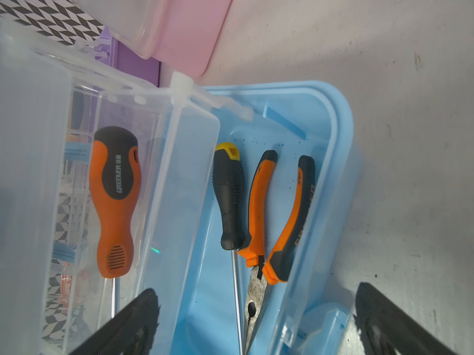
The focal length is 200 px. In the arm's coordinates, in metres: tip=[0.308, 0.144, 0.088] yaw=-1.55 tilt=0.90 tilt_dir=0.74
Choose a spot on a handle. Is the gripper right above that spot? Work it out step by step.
Handle: at (115, 178)
Where the gripper would land: (305, 266)
Error right in the picture: about -0.077 m
Error up in the picture: about 0.057 m
Picture right, in the arm's axes = (cos(yaw), sin(yaw)) = (cos(-1.55), sin(-1.55)) = (0.021, -1.000)
Picture up, in the arm's axes = (-sin(yaw), cos(yaw)) = (1.000, 0.021)
Move = error right * picture right + error up * picture up = -0.077 * (0.021, -1.000) + 0.057 * (1.000, 0.021) = (0.055, 0.078) m
New position = tip + move = (0.308, 0.144) + (0.055, 0.078) = (0.363, 0.222) m
Length of the move = sqrt(0.055^2 + 0.078^2) = 0.095 m
Lined up (within 0.02 m)? 0.095 >= 0.02, so no
